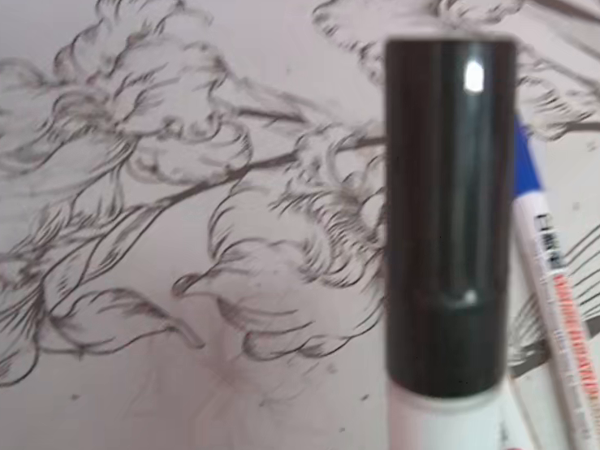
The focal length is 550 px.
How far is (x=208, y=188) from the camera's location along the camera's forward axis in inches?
7.79

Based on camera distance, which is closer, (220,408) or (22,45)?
(220,408)

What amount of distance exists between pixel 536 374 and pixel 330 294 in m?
0.076

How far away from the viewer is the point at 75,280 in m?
0.185

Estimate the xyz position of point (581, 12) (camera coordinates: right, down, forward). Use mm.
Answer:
(137, -98, 244)

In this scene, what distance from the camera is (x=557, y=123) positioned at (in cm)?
21.8

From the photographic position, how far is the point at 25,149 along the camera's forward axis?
0.656 feet

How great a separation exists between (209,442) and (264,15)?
0.485ft

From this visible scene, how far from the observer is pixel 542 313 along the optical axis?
7.08 inches

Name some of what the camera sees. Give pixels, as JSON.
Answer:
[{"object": "black cap", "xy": [450, 209]}]

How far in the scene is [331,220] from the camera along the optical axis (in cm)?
19.6

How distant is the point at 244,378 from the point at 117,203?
6.7 cm

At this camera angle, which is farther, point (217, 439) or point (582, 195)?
point (582, 195)

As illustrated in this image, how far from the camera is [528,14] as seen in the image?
240 mm

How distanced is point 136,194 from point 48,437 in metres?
0.070

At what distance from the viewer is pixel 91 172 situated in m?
0.198

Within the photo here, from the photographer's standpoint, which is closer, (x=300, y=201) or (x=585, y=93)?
(x=300, y=201)

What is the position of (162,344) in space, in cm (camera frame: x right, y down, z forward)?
(-3.8, 3.3, 17.8)
